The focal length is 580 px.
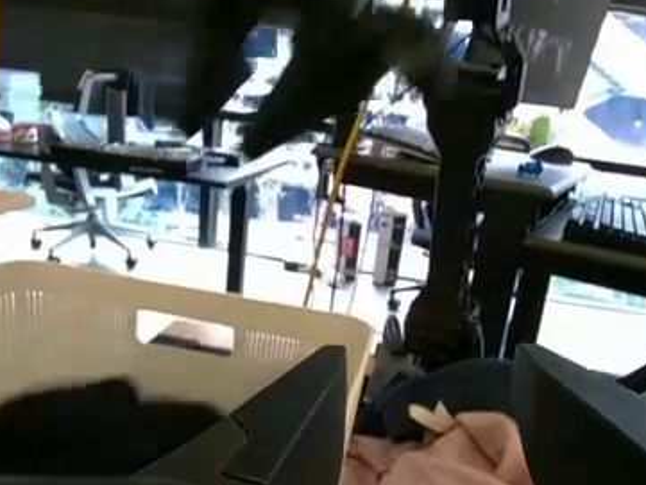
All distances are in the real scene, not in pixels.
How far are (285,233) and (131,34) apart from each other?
1323mm

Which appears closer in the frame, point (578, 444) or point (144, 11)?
point (578, 444)

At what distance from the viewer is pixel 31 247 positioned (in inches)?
122.76

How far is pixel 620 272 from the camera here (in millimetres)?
971

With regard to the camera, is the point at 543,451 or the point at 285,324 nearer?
the point at 543,451

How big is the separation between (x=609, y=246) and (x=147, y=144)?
1752 mm

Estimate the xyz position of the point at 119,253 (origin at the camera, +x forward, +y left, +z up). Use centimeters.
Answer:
(326.0, 111.2, -6.4)

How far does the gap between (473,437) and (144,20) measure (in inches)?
122.22

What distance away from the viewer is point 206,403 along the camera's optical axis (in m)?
0.465

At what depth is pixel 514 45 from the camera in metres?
0.524

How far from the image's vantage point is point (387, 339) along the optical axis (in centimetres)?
85.6

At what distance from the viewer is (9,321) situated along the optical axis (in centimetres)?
46.1

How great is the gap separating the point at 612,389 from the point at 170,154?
208.3 cm

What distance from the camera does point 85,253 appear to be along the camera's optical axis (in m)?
3.208

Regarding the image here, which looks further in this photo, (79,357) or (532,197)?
(532,197)

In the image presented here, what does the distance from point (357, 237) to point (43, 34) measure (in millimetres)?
1960

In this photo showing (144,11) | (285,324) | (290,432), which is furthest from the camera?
(144,11)

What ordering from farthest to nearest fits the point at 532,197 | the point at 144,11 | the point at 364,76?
the point at 144,11, the point at 532,197, the point at 364,76

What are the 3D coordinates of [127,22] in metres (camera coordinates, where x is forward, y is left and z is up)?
(3.092, 0.993, 1.125)

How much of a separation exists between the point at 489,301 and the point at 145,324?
719 millimetres

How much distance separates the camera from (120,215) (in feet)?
11.395

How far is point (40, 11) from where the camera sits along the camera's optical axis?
314.0 cm

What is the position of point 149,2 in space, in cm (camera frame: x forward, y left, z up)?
(305.5, 87.3, 121.3)
